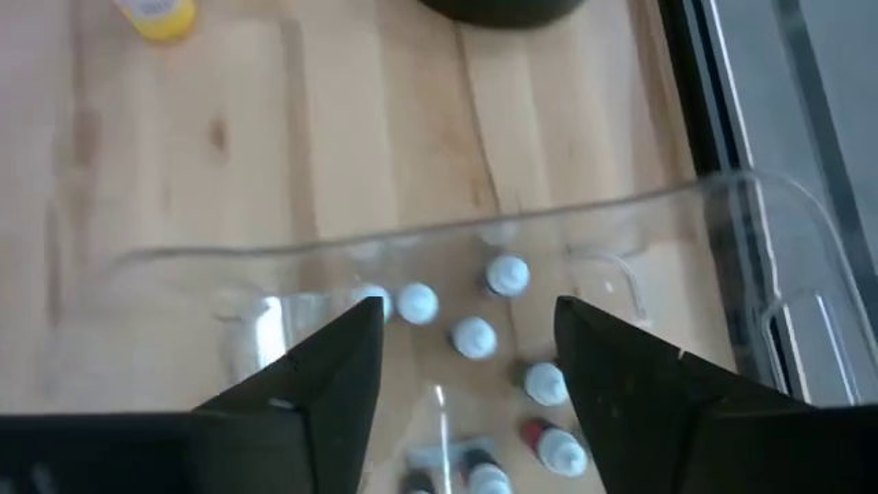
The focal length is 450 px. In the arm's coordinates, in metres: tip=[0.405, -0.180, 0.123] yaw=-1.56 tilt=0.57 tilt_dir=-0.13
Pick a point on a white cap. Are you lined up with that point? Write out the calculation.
White cap: pixel (416, 299)
Where the gripper would land: (433, 329)
Error right in the picture ≈ -0.012 m
Error up in the picture ≈ 0.012 m
Picture right, in the arm's axes = (cos(yaw), sin(yaw)) = (cos(-1.56), sin(-1.56)) = (0.011, -1.000)
Picture up, in the arm's axes = (-sin(yaw), cos(yaw)) = (1.000, 0.011)
Move = error right · picture right + error up · picture up = -0.012 · (0.011, -1.000) + 0.012 · (1.000, 0.011) = (0.012, 0.012) m
Goal = tip + move = (0.405, -0.180) + (0.012, 0.012) = (0.417, -0.168) m
Distance to move = √(0.012² + 0.012²) = 0.017 m
Lined up (within 0.02 m)? 0.017 < 0.02, so yes
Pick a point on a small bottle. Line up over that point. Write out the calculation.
Small bottle: pixel (553, 443)
Where the gripper would land: (433, 329)
Error right in the picture ≈ 0.050 m
Error up in the picture ≈ -0.051 m
Picture right, in the arm's axes = (cos(yaw), sin(yaw)) = (cos(-1.56), sin(-1.56)) = (0.011, -1.000)
Picture up, in the arm's axes = (-sin(yaw), cos(yaw)) = (1.000, 0.011)
Move = error right · picture right + error up · picture up = 0.050 · (0.011, -1.000) + (-0.051) · (1.000, 0.011) = (-0.050, -0.051) m
Goal = tip + move = (0.405, -0.180) + (-0.050, -0.051) = (0.355, -0.231) m
Distance to move = √((-0.050)² + (-0.051)²) = 0.071 m
Lined up already (within 0.02 m)? 0.071 ≥ 0.02, so no
